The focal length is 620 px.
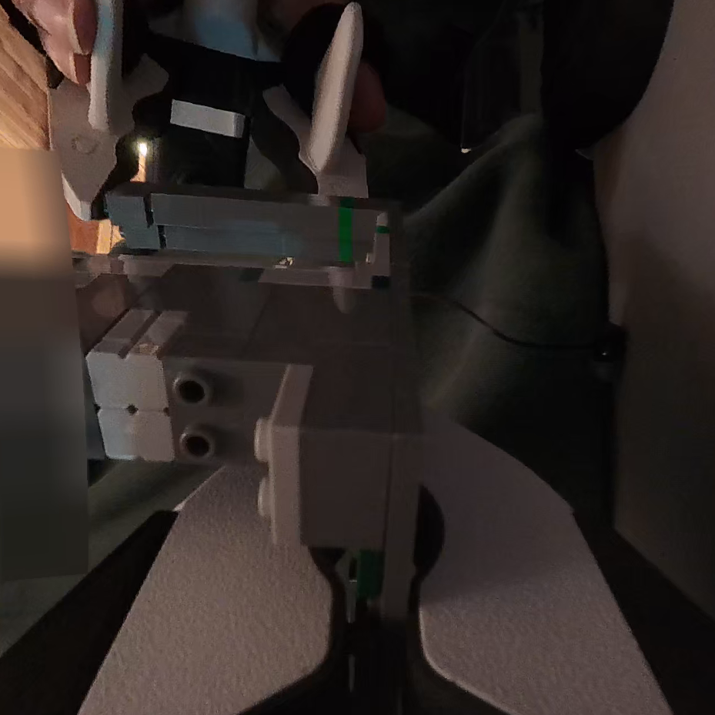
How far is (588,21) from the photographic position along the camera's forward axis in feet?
0.753

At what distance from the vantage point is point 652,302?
196mm

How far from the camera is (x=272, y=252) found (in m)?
0.171

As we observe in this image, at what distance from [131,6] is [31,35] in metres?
0.031

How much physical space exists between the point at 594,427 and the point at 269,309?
0.173 m

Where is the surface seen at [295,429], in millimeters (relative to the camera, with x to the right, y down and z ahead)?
(-7, 9, 70)

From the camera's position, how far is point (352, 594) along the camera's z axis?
0.321ft

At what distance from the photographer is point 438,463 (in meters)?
0.104

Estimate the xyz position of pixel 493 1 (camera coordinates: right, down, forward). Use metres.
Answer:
(0.073, -0.182, 0.358)

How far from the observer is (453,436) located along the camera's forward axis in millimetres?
112

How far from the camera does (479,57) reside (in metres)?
0.464

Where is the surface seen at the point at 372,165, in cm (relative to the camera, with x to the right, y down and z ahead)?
(0.8, -8.8, 31.8)

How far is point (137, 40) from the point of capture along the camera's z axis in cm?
21.6

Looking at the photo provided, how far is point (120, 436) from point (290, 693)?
1.69 inches

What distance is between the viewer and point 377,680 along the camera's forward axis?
8.4 centimetres
